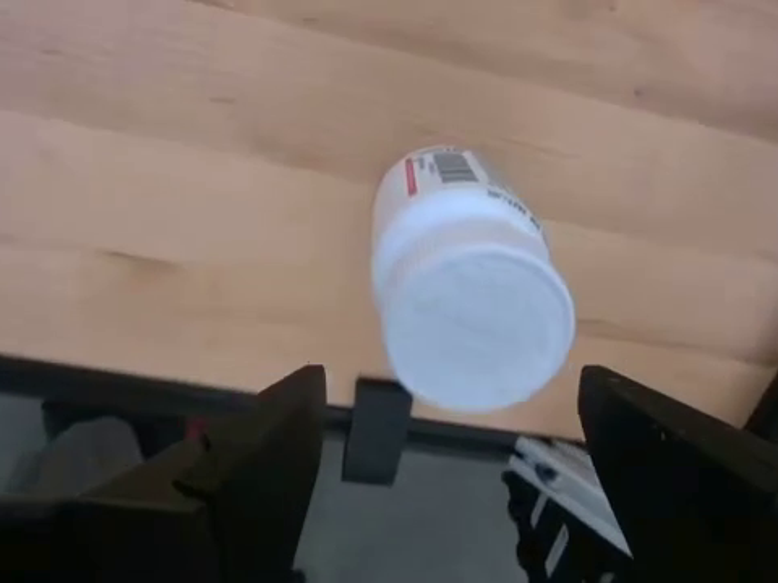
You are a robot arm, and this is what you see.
[request] In gripper terms, how much left/right and up/down until the tool tip points at the white bottle?
[reply] Approximately 2 millimeters to the right and 18 millimeters up.
[request] How far in the gripper's pointing direction does the white bottle lie beyond the fingertips?
[reply] Roughly 5 millimeters.
